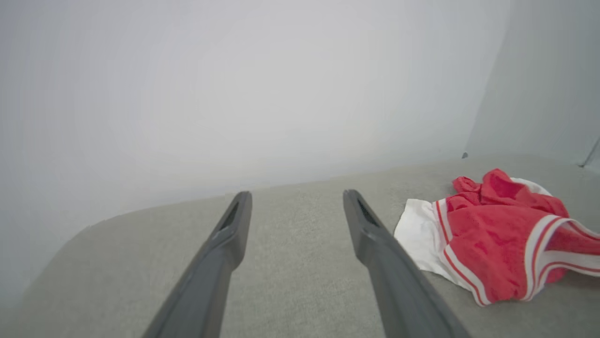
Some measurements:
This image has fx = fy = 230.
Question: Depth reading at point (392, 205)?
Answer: 36.8 cm

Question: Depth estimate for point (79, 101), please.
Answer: 40.0 cm

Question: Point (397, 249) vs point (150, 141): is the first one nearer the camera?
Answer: yes

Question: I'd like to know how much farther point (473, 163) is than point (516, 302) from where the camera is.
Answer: 27.5 cm

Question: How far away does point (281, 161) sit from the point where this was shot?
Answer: 57.2 cm

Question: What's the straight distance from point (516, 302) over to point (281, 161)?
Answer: 46.0 cm

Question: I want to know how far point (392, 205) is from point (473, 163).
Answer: 28.0 cm

